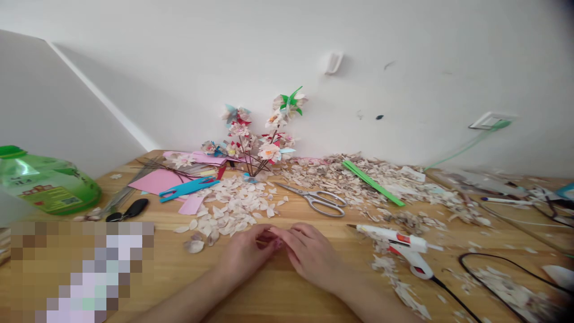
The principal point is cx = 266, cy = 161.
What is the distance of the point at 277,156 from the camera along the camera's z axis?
1.366 feet

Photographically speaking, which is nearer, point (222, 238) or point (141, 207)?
point (222, 238)

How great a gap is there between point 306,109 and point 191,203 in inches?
20.12

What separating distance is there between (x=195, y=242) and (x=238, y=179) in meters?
0.236

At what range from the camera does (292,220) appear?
1.132 feet

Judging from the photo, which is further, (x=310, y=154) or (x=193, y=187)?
(x=310, y=154)

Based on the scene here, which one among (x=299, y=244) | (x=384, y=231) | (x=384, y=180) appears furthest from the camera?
(x=384, y=180)

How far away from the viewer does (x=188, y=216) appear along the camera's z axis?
336 mm

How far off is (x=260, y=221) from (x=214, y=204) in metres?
0.133

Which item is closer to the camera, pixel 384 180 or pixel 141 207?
pixel 141 207

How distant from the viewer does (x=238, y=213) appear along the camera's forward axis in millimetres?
348

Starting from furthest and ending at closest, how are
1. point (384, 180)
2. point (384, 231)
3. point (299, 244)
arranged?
1. point (384, 180)
2. point (384, 231)
3. point (299, 244)

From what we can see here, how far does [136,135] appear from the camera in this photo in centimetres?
57.3

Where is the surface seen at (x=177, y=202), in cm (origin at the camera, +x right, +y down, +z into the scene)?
(-23.1, 14.2, 36.9)

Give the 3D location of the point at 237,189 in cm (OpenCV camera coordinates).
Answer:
(-8.8, 11.3, 43.0)

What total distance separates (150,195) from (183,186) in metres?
0.088

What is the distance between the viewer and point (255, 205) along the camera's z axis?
0.377 m

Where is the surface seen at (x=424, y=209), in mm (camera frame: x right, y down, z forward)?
(463, 189, 417)

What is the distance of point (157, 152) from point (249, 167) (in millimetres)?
423

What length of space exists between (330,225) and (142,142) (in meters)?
0.778

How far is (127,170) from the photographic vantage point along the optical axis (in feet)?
1.552

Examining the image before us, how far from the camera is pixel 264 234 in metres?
0.271

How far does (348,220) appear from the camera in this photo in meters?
0.361
